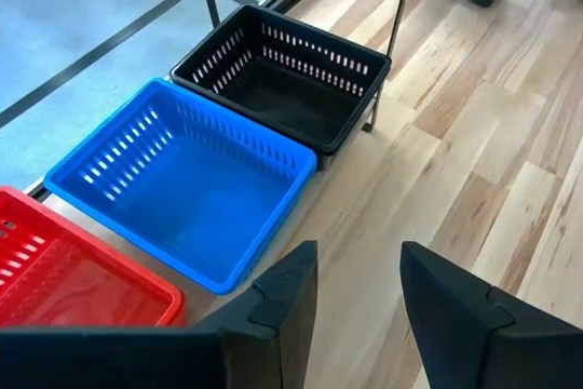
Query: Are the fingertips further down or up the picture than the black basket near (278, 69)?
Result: Down.
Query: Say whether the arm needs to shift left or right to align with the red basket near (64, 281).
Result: Left.
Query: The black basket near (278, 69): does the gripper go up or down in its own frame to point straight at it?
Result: Up.
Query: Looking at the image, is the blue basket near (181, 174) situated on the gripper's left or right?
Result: Left.
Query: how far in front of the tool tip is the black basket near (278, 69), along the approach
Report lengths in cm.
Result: ~33.4 centimetres.
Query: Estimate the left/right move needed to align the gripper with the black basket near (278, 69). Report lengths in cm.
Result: Left 7.6 centimetres.
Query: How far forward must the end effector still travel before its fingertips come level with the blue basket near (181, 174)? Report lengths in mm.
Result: ~234 millimetres.
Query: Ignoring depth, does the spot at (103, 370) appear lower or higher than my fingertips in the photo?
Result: Lower.
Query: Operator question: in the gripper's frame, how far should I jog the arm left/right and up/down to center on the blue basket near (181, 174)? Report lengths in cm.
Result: Left 16.1 centimetres; down 4.0 centimetres.
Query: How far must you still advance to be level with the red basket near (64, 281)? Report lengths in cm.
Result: ~15.9 centimetres.
